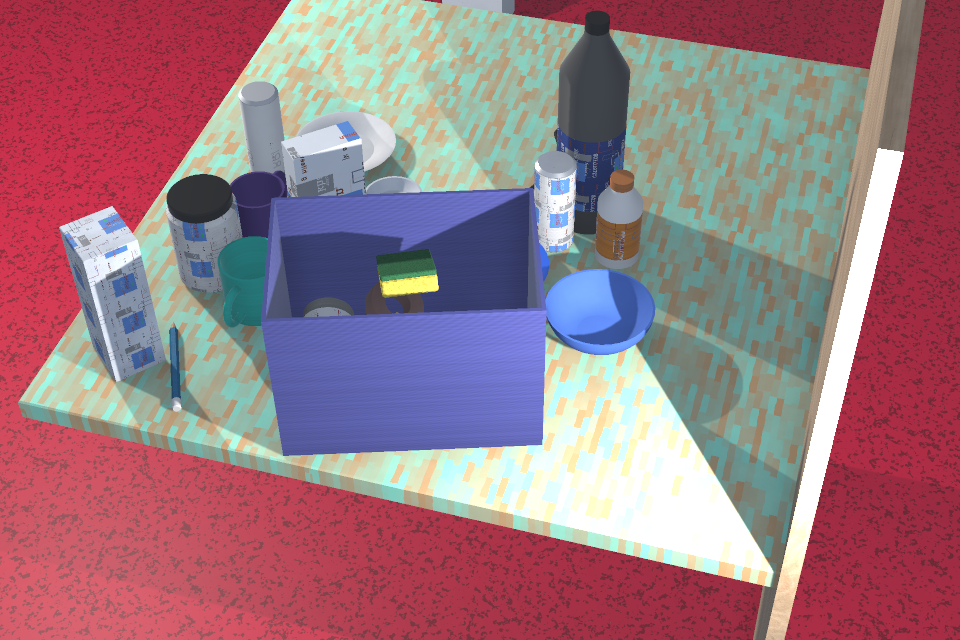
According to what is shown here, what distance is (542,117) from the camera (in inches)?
84.54

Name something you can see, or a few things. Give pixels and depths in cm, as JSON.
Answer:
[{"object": "bottle", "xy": [593, 114], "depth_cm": 182.6}]

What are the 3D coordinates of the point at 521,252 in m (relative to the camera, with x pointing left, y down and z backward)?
(-0.049, -0.080, -1.761)

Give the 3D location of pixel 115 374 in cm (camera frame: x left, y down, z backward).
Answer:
(43.9, 6.6, -177.9)

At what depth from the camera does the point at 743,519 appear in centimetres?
163.3

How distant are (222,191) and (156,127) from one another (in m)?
1.888

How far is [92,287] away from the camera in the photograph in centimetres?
167.6

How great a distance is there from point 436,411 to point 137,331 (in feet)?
1.252

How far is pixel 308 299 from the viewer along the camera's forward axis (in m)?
1.800

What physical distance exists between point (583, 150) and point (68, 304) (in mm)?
1686

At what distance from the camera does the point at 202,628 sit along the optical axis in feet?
8.581

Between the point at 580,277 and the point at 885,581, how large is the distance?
1145 millimetres

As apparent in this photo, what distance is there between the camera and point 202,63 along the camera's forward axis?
3.819 meters

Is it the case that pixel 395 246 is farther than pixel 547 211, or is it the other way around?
pixel 547 211

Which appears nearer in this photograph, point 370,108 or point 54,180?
point 370,108

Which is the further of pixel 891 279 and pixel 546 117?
pixel 891 279

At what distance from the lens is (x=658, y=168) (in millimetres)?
2063

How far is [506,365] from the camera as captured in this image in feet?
5.292
